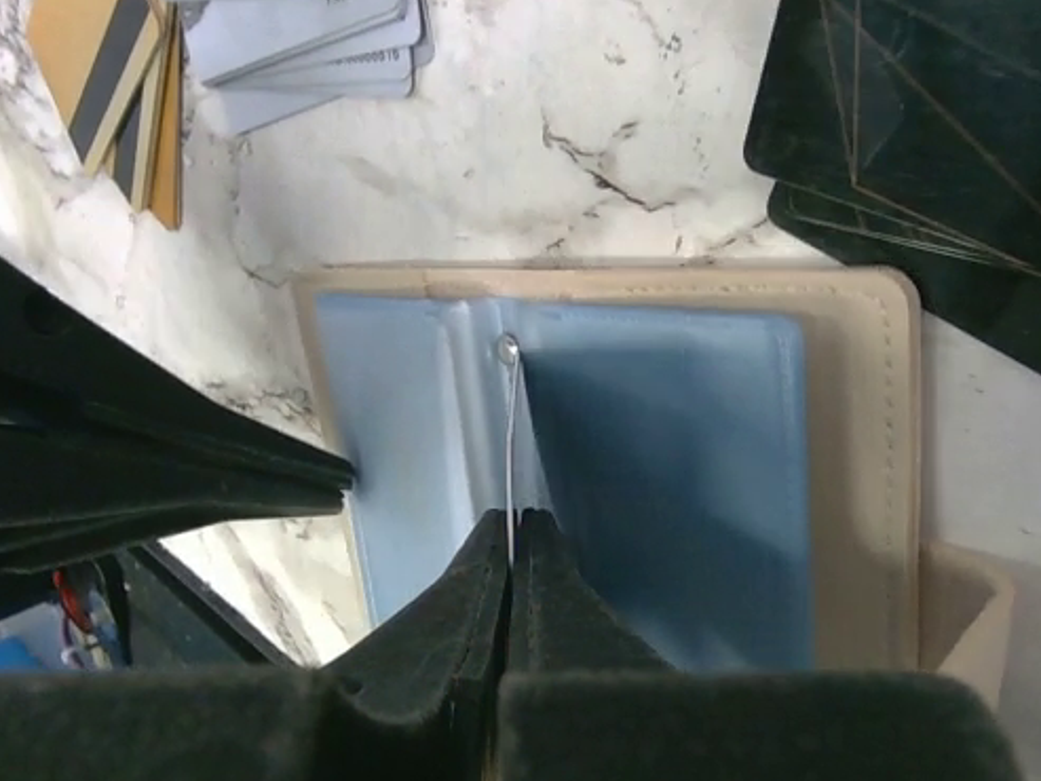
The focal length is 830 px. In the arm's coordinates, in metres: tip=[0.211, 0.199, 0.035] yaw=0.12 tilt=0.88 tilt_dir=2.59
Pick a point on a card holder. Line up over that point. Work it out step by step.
Card holder: pixel (866, 459)
Spot straight below the gripper: (573, 503)
Gap right in the image ~ 0.053 m
Gap up in the image ~ 0.023 m
Image right, in the arm's axes = (cos(yaw), sin(yaw)) = (cos(0.12), sin(0.12)) = (0.993, 0.120)
Image up, in the arm's axes = (-sin(yaw), cos(yaw)) = (-0.120, 0.993)
Move = gap right * image right + gap up * image up = 0.053 * (0.993, 0.120) + 0.023 * (-0.120, 0.993) = (0.050, 0.029) m
Target = tip + move = (0.211, 0.199) + (0.050, 0.029) = (0.261, 0.228) m
Distance to move = sqrt(0.050**2 + 0.029**2) = 0.058 m
Lined up before moving (within 0.02 m)? 0.058 >= 0.02, so no
